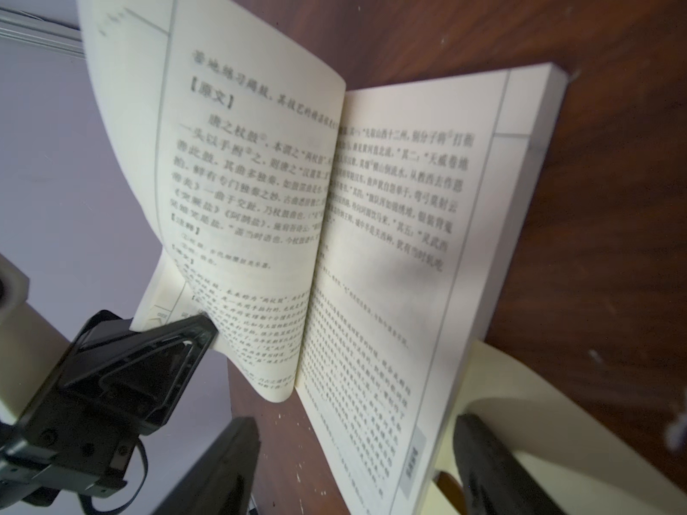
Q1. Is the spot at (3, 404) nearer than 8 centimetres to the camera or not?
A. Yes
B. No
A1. B

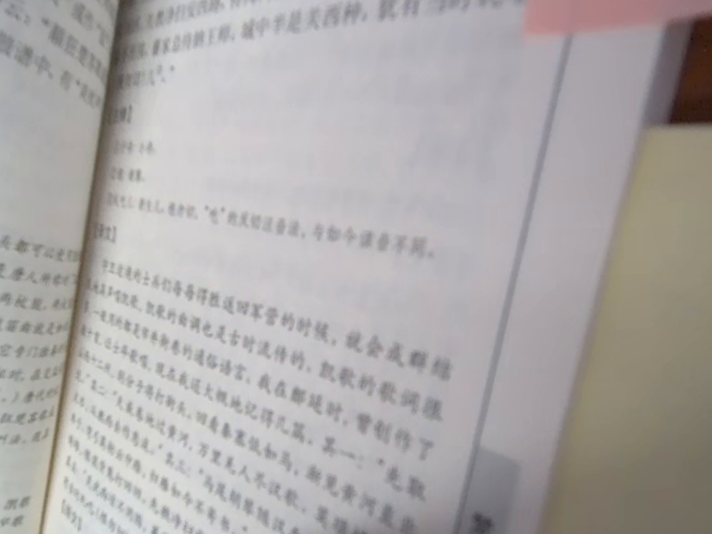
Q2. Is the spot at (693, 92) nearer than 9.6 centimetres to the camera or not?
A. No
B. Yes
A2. B

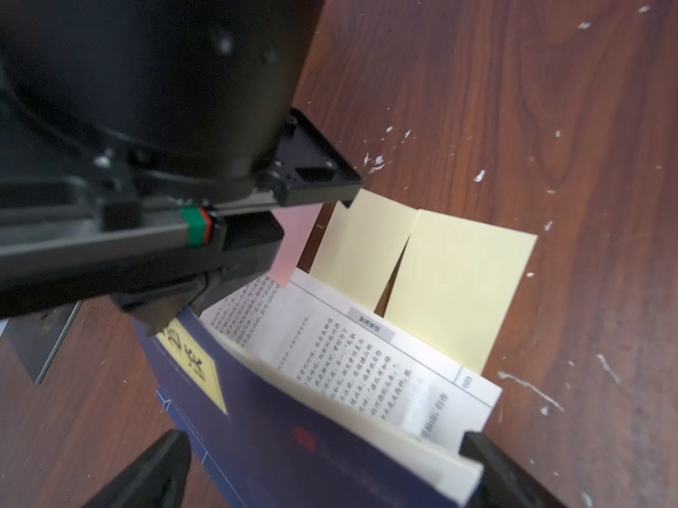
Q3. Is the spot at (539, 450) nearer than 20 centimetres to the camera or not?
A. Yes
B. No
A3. A

